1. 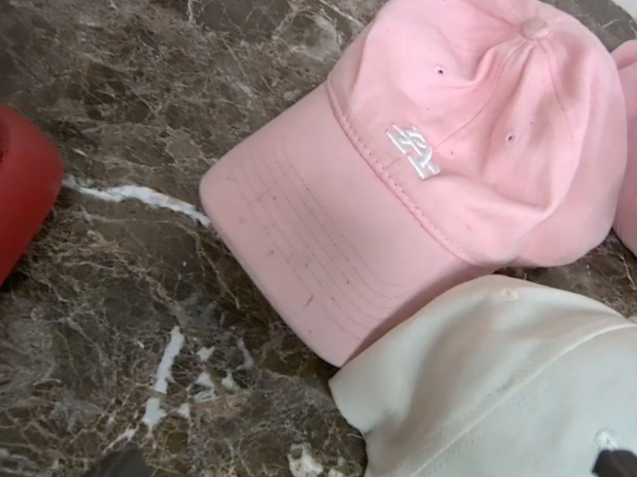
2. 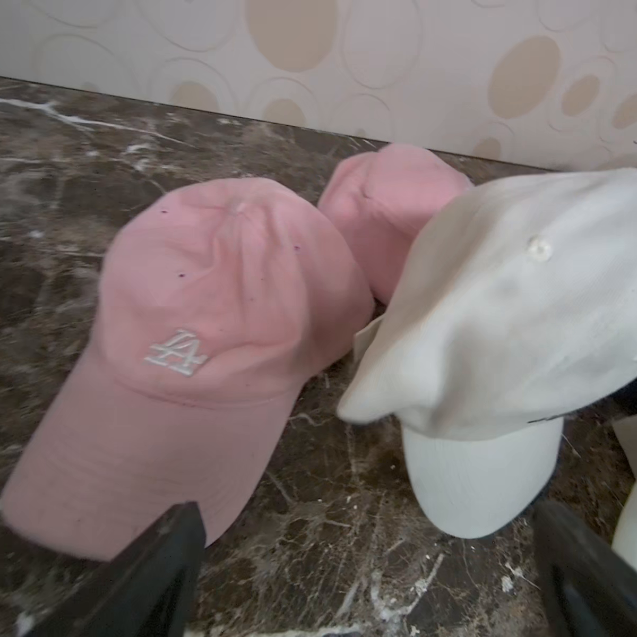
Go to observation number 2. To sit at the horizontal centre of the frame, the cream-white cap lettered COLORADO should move left.
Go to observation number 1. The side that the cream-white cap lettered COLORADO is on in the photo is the right.
